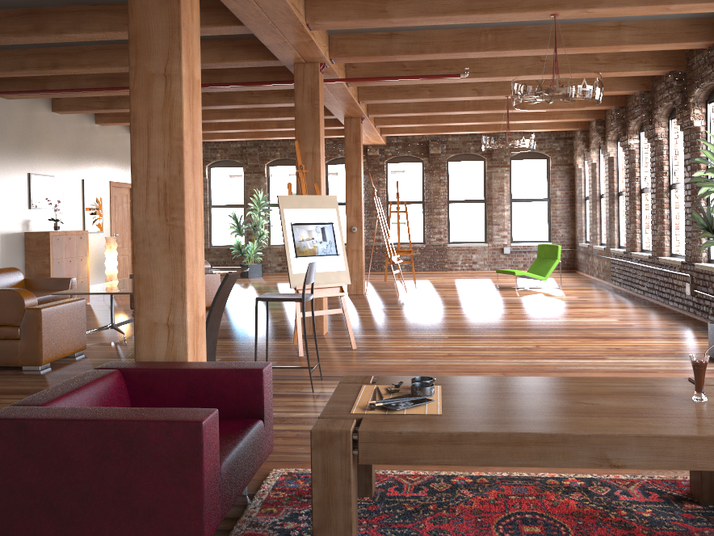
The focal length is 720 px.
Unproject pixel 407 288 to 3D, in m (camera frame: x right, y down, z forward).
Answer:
(0.95, 0.38, 13.55)

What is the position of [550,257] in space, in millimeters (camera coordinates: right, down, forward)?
(3520, -194, 13008)

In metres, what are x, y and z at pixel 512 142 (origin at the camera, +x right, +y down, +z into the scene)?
(2.26, -1.82, 10.31)

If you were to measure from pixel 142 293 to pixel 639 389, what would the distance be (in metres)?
2.44

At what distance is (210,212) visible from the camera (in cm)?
1783

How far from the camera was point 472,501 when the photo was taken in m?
3.29

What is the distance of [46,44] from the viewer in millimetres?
8160

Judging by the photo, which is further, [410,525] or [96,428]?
[410,525]

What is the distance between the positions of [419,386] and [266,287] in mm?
11318

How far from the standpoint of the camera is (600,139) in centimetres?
1331

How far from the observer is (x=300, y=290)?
23.1 ft

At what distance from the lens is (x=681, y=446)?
246 centimetres

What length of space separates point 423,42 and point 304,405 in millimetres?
4509

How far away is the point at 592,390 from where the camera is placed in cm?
311

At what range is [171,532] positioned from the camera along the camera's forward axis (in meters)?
2.62

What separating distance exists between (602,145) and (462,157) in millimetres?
4237

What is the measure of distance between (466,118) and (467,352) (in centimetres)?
759

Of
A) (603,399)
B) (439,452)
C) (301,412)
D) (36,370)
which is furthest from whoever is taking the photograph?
(36,370)

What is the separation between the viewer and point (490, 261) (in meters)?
17.0

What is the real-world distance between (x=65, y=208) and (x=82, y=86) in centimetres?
276

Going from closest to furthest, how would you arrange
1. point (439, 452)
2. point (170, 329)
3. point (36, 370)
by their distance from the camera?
point (439, 452), point (170, 329), point (36, 370)

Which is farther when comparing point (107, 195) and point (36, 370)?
point (107, 195)

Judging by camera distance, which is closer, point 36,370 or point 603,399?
point 603,399
